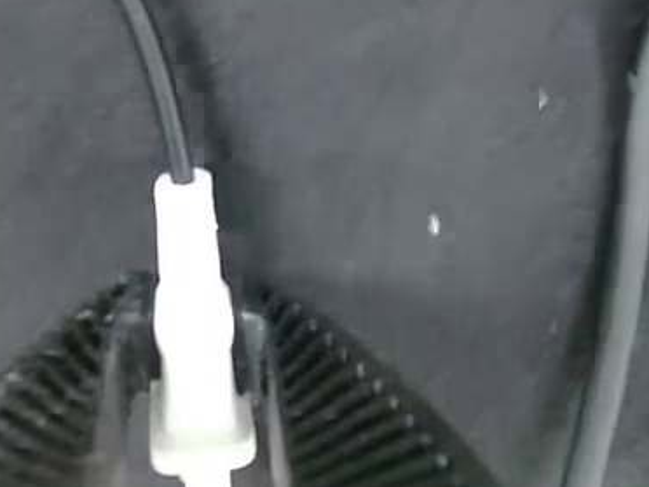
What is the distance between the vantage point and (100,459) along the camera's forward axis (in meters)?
0.093

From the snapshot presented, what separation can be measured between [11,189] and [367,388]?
63 millimetres

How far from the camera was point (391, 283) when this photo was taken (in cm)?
12.3

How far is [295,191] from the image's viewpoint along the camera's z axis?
0.114 meters

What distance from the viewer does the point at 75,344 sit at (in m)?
0.109

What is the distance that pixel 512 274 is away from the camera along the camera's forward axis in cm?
12.2

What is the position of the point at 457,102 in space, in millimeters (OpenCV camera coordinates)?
(17, -19, 105)

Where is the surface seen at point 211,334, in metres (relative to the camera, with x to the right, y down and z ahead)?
(-0.017, 0.013, 0.116)

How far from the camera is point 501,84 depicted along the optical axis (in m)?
0.104

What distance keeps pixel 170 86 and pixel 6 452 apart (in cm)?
5.0

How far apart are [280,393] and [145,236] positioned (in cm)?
3.6

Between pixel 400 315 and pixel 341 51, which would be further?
pixel 400 315

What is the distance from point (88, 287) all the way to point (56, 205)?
0.66 inches

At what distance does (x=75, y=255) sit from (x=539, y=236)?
2.85 inches

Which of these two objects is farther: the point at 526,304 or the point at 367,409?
the point at 526,304

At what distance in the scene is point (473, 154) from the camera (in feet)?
0.360

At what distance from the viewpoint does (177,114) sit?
0.107 m

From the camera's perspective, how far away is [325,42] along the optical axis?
3.97 inches

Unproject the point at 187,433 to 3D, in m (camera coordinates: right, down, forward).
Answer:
(-0.021, 0.028, 0.119)

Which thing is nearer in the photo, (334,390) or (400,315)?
(334,390)

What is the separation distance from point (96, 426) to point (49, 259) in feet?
0.138
